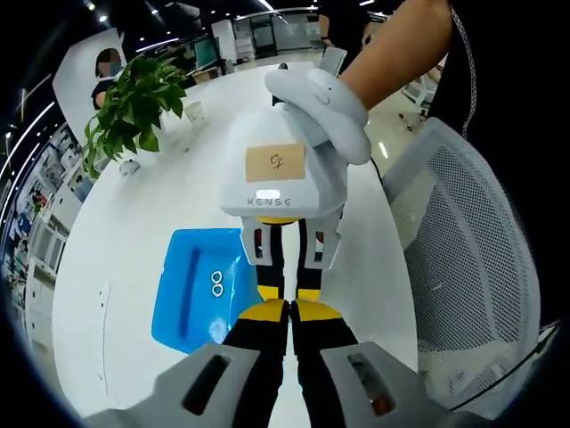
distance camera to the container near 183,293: 232 millimeters
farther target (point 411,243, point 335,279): point 411,243
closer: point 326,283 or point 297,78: point 297,78
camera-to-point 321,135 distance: 75 millimeters
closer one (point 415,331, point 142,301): point 415,331
